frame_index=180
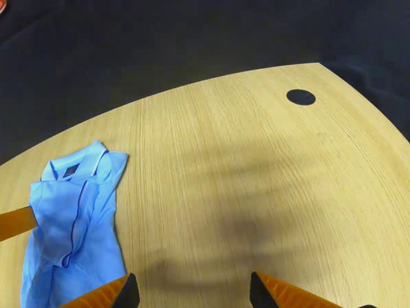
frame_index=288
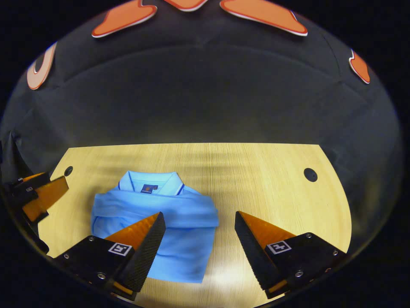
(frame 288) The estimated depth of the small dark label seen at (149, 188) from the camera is 0.30m.
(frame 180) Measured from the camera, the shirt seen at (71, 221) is 0.26m away.
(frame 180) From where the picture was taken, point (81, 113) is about 0.45m away.
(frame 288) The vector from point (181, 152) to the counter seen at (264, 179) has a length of 0.24m.
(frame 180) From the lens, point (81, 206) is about 0.28m away.
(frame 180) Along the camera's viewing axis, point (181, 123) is 0.37m out.
